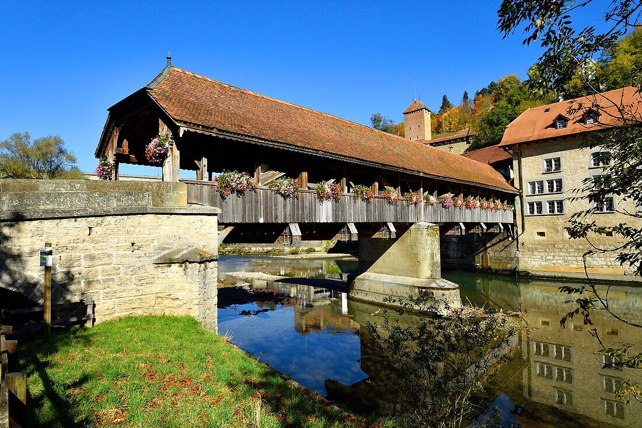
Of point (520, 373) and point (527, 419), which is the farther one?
point (520, 373)

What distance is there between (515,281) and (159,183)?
20353 mm

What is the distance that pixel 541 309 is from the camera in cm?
1419

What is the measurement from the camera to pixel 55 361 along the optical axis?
4266 mm

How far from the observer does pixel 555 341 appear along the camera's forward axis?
10227 millimetres

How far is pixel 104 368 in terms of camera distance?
418cm

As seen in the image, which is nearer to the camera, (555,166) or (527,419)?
(527,419)

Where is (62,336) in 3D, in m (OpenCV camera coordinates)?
(-3.73, 1.76, 5.09)

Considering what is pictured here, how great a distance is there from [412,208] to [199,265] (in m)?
9.44

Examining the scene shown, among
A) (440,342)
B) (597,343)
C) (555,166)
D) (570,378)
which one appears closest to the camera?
(440,342)

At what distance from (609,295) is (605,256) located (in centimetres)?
339

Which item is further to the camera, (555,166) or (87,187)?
(555,166)

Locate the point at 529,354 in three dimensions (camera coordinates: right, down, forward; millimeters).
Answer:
(5457, 3663, 9234)

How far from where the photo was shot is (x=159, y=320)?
6.05 meters

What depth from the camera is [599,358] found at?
8930mm

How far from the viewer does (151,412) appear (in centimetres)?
346

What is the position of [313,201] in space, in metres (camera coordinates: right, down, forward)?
(-0.21, -0.35, 10.06)

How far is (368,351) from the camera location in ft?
30.6

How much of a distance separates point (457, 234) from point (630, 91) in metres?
12.3

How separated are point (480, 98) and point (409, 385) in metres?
72.0

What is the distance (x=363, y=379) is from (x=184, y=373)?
14.3 feet

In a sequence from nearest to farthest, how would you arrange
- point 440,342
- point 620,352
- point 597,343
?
point 620,352 → point 440,342 → point 597,343

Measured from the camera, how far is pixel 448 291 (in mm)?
12906
